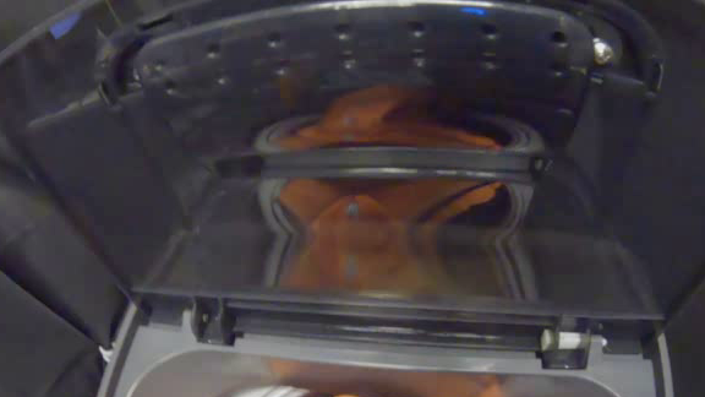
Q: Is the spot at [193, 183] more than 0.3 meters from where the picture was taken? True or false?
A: false
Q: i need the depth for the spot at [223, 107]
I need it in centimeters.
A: 12.9 centimeters
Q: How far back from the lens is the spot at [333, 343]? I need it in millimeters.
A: 219 millimeters
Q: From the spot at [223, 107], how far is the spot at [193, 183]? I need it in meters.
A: 0.048 meters
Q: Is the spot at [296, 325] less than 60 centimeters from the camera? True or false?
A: true
